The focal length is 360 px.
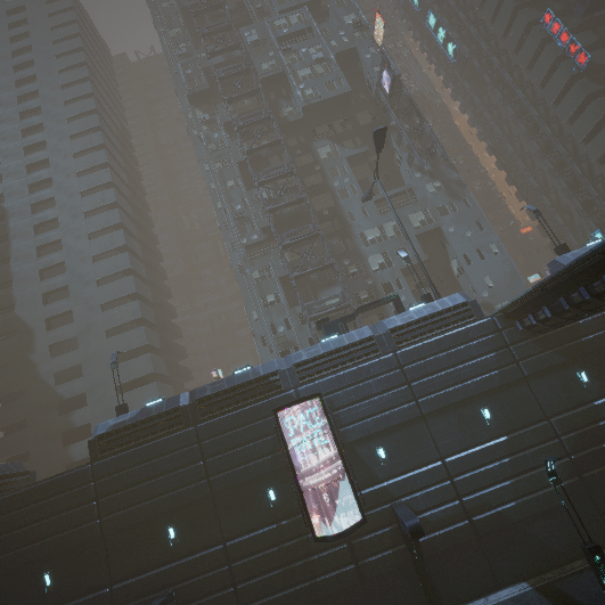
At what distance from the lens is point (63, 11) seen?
176 ft

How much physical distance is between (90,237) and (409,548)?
4242 centimetres

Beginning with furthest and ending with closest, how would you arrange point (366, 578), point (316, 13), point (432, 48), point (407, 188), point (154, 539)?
point (432, 48) → point (316, 13) → point (407, 188) → point (154, 539) → point (366, 578)

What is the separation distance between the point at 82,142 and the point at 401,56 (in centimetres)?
6836

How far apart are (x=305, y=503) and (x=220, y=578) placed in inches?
217

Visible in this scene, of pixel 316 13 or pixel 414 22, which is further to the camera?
pixel 414 22

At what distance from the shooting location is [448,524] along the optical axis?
1813cm

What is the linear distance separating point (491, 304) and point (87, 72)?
192ft

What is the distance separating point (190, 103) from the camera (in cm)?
4579

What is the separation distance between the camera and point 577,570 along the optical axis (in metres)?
16.7

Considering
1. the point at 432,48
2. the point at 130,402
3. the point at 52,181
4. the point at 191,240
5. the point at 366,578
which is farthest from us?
the point at 191,240

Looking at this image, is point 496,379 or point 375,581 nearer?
point 375,581

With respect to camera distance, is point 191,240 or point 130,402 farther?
point 191,240

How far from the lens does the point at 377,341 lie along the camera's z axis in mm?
21412

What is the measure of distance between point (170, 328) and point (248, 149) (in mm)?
23231

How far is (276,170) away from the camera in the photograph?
133ft

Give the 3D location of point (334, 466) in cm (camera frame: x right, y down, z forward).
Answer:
(168, 870, 1937)

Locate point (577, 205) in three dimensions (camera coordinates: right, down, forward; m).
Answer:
(31.98, -11.27, 43.06)

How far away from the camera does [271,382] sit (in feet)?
69.6

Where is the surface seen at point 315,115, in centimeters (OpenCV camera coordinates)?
(145, -2196, 4288)

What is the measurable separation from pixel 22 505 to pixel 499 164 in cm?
6666

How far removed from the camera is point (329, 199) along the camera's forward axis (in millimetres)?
40702

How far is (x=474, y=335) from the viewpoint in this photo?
68.5 ft
